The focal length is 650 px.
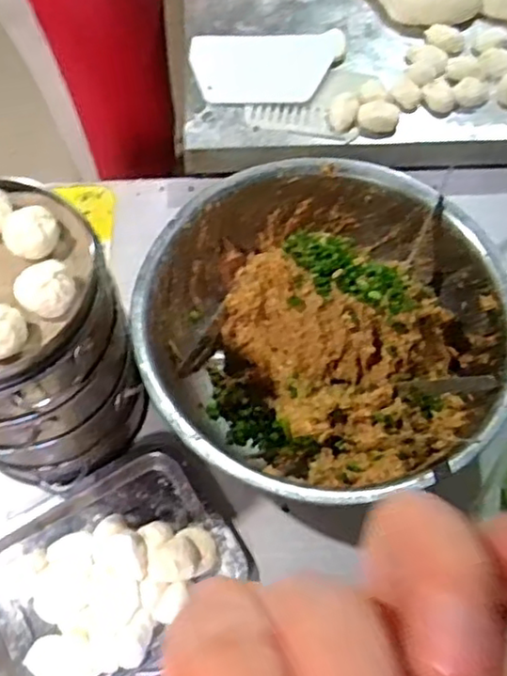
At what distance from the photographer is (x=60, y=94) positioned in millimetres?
1110

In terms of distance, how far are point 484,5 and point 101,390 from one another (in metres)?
0.748

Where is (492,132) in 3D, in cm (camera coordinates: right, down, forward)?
(30.1, -25.9, 83.1)

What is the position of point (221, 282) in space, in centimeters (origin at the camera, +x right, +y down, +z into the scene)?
(-3.8, -6.5, 76.4)

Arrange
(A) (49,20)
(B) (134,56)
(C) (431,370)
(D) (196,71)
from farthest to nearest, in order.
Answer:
(B) (134,56) > (A) (49,20) > (D) (196,71) > (C) (431,370)

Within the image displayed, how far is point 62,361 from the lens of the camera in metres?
0.483

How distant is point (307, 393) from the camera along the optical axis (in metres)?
0.681

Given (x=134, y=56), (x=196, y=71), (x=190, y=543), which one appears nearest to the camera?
(x=190, y=543)

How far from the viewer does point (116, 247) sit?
816 millimetres

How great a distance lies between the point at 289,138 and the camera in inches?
32.50

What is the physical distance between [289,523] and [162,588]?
5.65 inches

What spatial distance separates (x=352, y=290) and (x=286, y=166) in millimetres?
163

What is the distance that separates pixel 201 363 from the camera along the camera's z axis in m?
0.707

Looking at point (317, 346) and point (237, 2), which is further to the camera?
point (237, 2)

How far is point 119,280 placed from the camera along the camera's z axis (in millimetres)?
805

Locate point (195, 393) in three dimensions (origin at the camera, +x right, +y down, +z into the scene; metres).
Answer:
(-0.063, 0.060, 0.692)

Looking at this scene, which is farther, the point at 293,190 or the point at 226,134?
the point at 226,134

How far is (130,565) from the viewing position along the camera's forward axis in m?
0.604

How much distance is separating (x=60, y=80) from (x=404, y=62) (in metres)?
0.564

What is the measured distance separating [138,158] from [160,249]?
667 mm

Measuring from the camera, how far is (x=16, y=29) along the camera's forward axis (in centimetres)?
102.1

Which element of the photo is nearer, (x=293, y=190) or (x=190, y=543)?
(x=190, y=543)

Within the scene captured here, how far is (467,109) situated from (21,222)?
60.1cm
